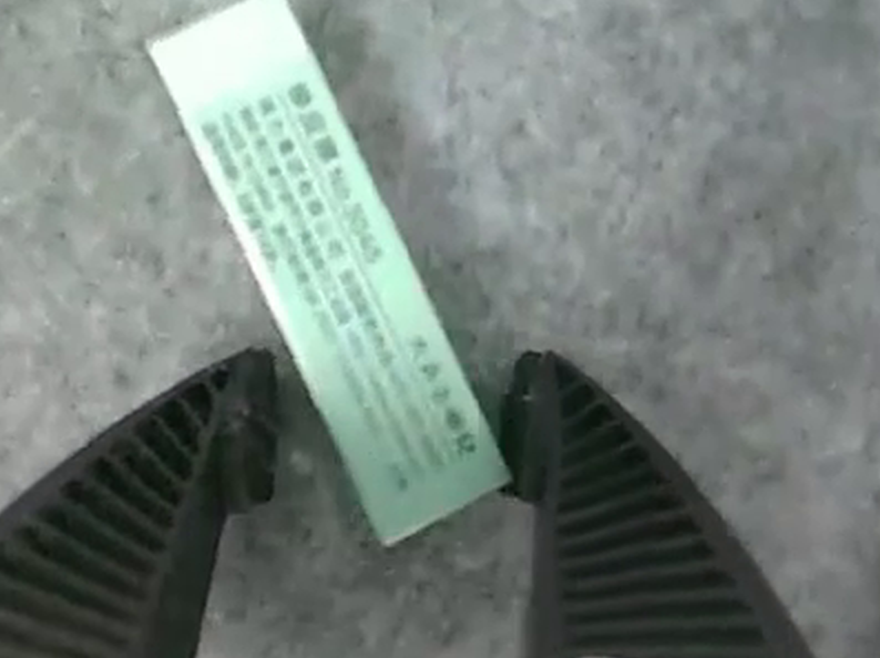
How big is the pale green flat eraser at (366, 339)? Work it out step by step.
Physical size ≈ 6.5 cm
Edges: (213, 14), (449, 516)
Apparent size = √((449 − 213)² + (516 − 14)²) = 555 px
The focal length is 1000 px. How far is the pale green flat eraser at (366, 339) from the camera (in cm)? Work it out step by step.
Depth = focal length × physical size / apparent size = 1000 × 6.5 / 555 = 11.7 cm
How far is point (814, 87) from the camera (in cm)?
12.8
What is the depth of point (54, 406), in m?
0.116
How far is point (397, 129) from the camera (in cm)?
12.2
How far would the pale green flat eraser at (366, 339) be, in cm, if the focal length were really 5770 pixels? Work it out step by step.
Depth = focal length × physical size / apparent size = 5770 × 6.5 / 555 = 67.6 cm
